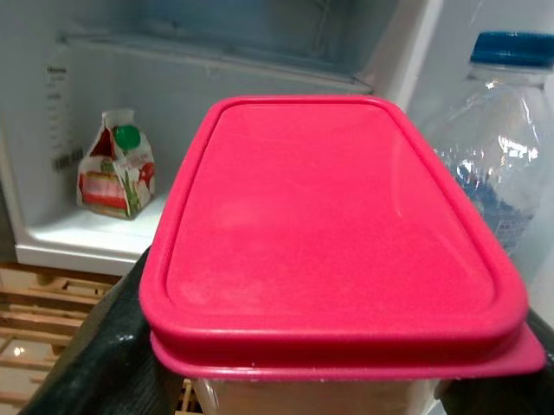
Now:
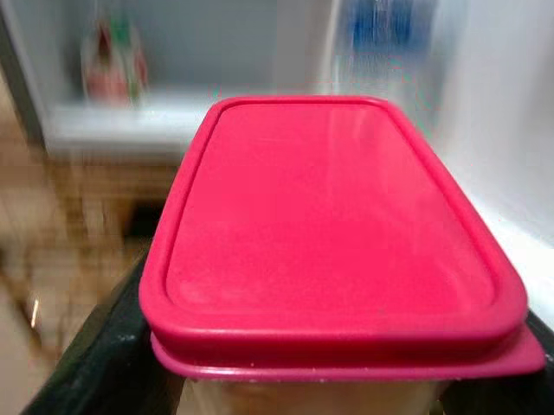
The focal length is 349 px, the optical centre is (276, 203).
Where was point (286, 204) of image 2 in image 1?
moved
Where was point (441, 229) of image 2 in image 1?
moved
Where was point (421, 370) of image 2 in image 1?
on the gripper
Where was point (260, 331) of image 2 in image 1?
moved
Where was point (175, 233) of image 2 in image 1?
on the gripper
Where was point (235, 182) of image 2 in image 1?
moved
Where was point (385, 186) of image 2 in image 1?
moved
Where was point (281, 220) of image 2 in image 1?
moved
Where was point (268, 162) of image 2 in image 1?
moved
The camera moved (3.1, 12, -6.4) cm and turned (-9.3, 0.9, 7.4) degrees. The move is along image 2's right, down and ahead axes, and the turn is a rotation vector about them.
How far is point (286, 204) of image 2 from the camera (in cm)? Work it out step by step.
Match in image 1: it moved, so can't triangulate
Depth ≈ 7.0 cm
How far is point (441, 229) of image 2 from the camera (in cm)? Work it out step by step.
Match in image 1: it moved, so can't triangulate
Depth ≈ 6.5 cm
